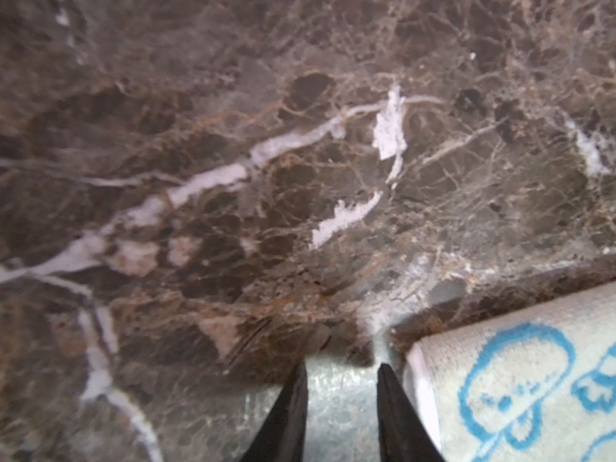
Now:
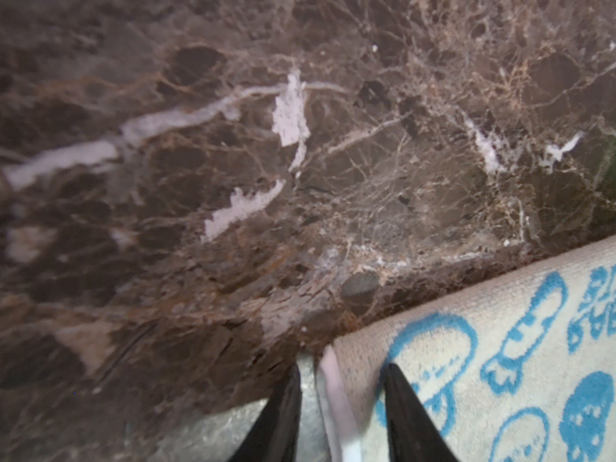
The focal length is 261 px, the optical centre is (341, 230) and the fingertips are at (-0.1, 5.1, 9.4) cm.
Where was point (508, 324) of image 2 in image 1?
[610, 340]
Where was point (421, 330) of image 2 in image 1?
[512, 340]
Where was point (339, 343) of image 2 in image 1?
[426, 341]
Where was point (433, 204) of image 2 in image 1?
[526, 211]
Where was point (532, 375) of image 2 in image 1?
out of view
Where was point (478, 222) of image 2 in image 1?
[574, 228]
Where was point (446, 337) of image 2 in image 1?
[540, 349]
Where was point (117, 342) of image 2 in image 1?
[242, 333]
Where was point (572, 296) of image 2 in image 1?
out of view
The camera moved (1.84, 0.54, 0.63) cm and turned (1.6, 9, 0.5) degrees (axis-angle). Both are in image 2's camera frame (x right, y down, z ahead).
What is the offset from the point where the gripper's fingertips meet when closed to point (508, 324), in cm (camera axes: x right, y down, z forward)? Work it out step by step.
Match in image 1: (610, 340)
Lens distortion: small
Without the rotation = (610, 340) rotated by (-1.6, -9, -0.5) degrees = (540, 332)
Disparity in x = 540 − 508 = 32 px
Pixels from centre = 540 − 341 = 199 px
Depth = (focal length × move right − pixels from centre × move ahead) / disparity = (261 × 1.84 − 199 × 0.63) / 32 = (480.24 − 125.37) / 32 = 354.87 / 32 = 11.1 cm
Right of the camera ≈ 7.1 cm
Down from the camera ≈ 3.8 cm
Offset = (right, down, depth) − fingertips = (7.1, 3.8, 11.1) − (-0.1, 5.1, 9.4) = (7.2, -1.3, 1.7) cm
Is that point where the fingertips would close? no
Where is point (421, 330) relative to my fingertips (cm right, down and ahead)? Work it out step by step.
Match in image 1: (512, 340)
Lens distortion: small
Without the rotation = (512, 340) rotated by (-1.6, -9, -0.5) degrees = (461, 338)
Disparity in x = 461 − 421 = 40 px
Pixels from centre = 461 − 341 = 120 px
Depth = (focal length × move right − pixels from centre × move ahead) / disparity = (261 × 1.84 − 120 × 0.63) / 40 = (480.24 − 75.6) / 40 = 404.64 / 40 = 10.1 cm
Right of the camera ≈ 3.1 cm
Down from the camera ≈ 3.6 cm
Offset = (right, down, depth) − fingertips = (3.1, 3.6, 10.1) − (-0.1, 5.1, 9.4) = (3.2, -1.5, 0.7) cm
Is that point where the fingertips would close? maybe
